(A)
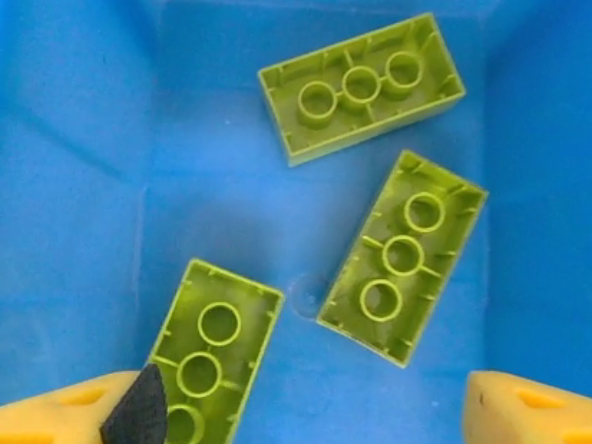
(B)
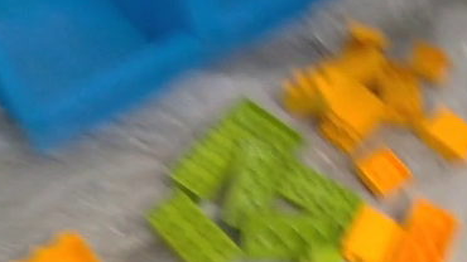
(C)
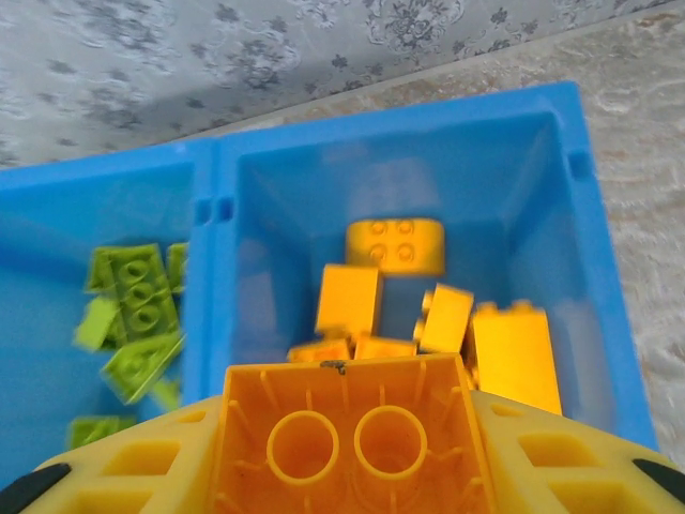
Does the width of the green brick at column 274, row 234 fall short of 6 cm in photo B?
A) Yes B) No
A
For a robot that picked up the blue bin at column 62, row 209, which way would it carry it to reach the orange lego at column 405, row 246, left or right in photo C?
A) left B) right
B
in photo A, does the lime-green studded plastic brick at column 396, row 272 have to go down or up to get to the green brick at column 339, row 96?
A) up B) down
A
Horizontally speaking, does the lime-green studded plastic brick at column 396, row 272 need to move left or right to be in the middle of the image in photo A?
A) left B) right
A
